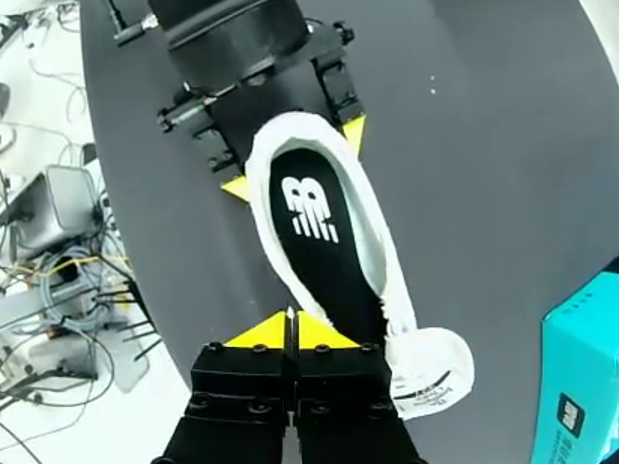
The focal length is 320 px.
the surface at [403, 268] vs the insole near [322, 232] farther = the surface at [403, 268]
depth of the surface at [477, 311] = 298 mm
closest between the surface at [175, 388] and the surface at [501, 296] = the surface at [501, 296]
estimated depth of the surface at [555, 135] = 277 mm
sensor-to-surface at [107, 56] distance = 268 mm
